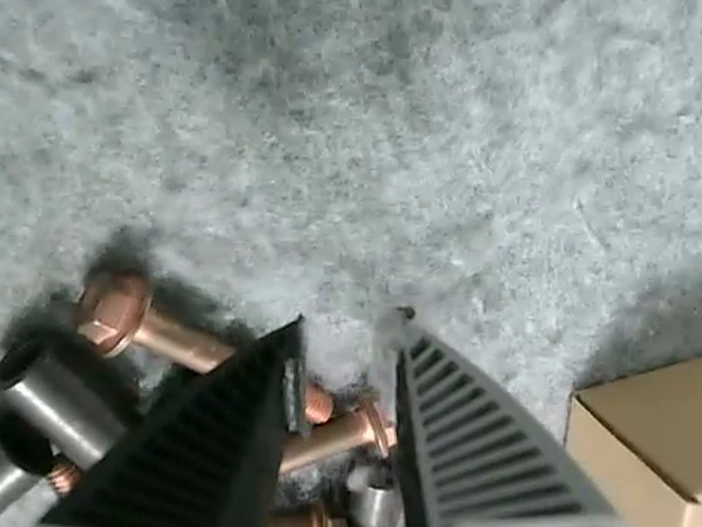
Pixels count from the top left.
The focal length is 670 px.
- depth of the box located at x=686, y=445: 214 mm
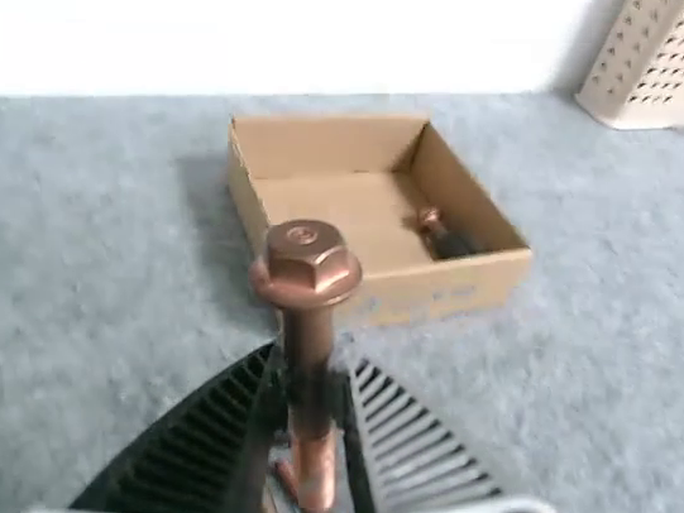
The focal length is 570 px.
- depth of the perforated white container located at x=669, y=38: 548 mm
